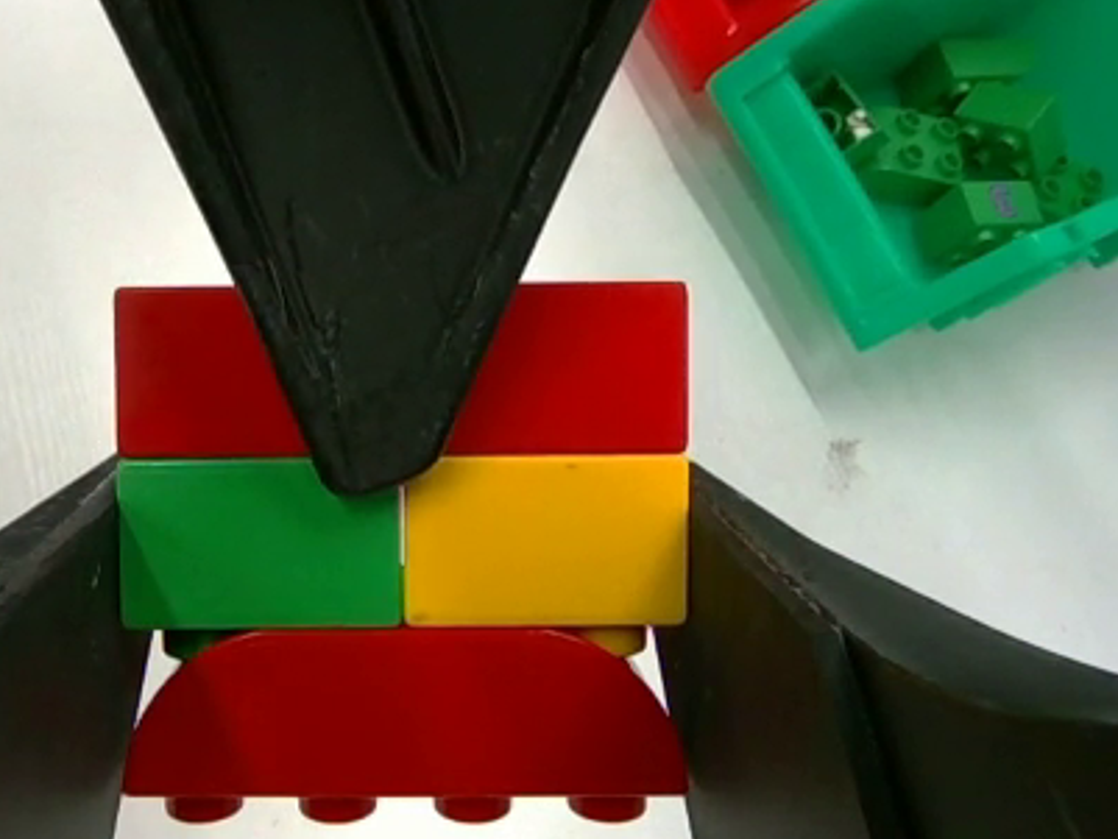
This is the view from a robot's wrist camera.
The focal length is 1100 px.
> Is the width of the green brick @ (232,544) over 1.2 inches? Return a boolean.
False
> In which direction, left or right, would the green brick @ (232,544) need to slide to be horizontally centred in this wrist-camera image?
right
